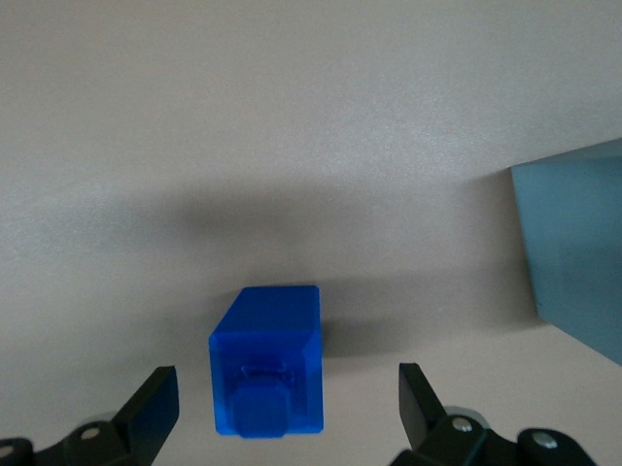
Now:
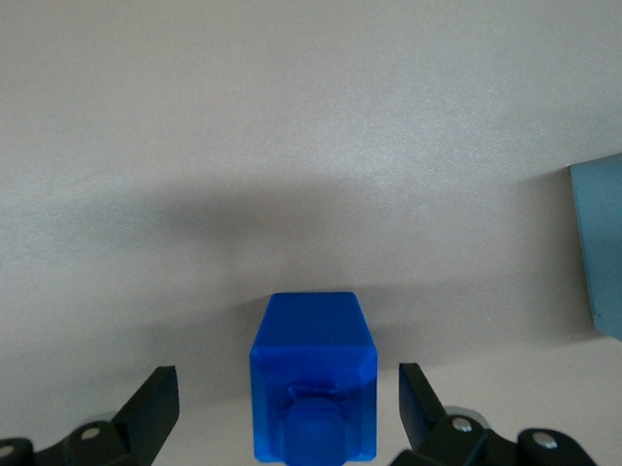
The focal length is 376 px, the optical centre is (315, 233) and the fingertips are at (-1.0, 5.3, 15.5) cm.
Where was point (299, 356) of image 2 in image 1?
[250, 340]
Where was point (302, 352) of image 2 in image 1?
[254, 337]
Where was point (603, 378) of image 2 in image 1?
[547, 362]
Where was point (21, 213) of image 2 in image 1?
[10, 218]
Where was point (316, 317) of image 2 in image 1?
[274, 308]
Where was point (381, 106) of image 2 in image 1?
[335, 115]
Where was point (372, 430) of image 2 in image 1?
[318, 406]
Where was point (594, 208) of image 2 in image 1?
[535, 206]
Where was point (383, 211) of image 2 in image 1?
[340, 211]
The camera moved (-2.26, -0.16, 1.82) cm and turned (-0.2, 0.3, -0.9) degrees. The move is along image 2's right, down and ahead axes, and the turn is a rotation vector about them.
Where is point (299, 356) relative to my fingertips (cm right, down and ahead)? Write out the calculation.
Same point in image 1: (250, 340)
Lens distortion: small
Without the rotation = (250, 340) rotated by (0.2, -0.3, 0.9) degrees = (246, 338)
Parallax in x = 246 − 299 = -53 px
Pixels from centre = 246 − 315 = -69 px
Depth = (focal length × move right − pixels from centre × move ahead) / parallax = (376 × (-2.26) − (-69) × 1.82) / (-53) = (-849.76 − (-125.58)) / (-53) = -724.18 / (-53) = 13.7 cm
Right of the camera = (x − centre x) × depth / focal length = (299 − 315) × 13.7 / 376 = -0.6 cm
Down from the camera = (y − centre y) × depth / focal length = (356 − 233) × 13.7 / 376 = 4.5 cm
Offset = (right, down, depth) − fingertips = (-0.6, 4.5, 13.7) − (-1.0, 5.3, 15.5) = (0.4, -0.8, -1.8) cm
Would the fingertips close on that exact spot? maybe
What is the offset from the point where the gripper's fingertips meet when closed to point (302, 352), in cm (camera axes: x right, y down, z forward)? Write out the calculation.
Same point in image 1: (254, 337)
Lens distortion: small
Without the rotation = (254, 337) rotated by (0.2, -0.3, 0.9) degrees = (250, 335)
Parallax in x = 250 − 302 = -52 px
Pixels from centre = 250 − 315 = -65 px
Depth = (focal length × move right − pixels from centre × move ahead) / parallax = (376 × (-2.26) − (-65) × 1.82) / (-52) = (-849.76 − (-118.3)) / (-52) = -731.46 / (-52) = 14.1 cm
Right of the camera = (x − centre x) × depth / focal length = (302 − 315) × 14.1 / 376 = -0.5 cm
Down from the camera = (y − centre y) × depth / focal length = (352 − 233) × 14.1 / 376 = 4.5 cm
Offset = (right, down, depth) − fingertips = (-0.5, 4.5, 14.1) − (-1.0, 5.3, 15.5) = (0.5, -0.8, -1.4) cm
Would the fingertips close on that exact spot? yes
